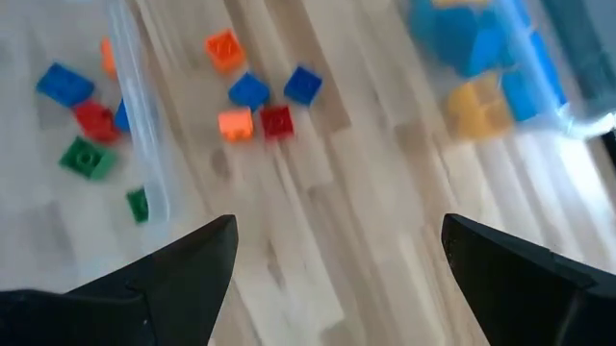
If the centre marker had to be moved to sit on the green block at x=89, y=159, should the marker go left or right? left
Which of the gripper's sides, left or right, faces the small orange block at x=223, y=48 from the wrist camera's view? left
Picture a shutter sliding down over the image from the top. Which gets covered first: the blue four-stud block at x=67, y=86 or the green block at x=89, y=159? the blue four-stud block
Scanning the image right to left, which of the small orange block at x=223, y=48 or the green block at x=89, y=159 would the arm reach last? the green block
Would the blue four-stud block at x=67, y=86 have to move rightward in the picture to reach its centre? yes
